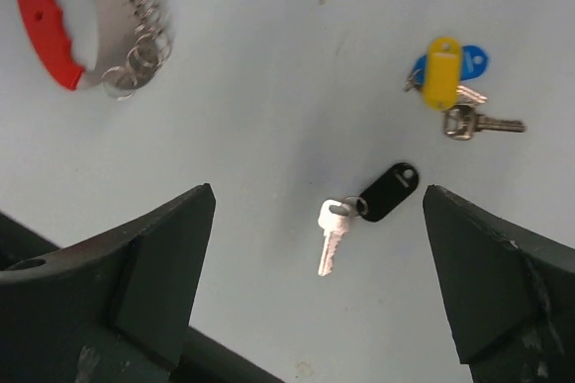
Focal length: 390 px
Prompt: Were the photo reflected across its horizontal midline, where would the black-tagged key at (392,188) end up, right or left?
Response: right

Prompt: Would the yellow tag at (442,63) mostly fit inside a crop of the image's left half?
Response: no

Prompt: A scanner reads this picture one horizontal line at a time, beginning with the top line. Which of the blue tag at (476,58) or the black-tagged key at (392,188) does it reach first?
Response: the blue tag

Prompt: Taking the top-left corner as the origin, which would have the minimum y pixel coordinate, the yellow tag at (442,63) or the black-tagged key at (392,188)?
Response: the yellow tag

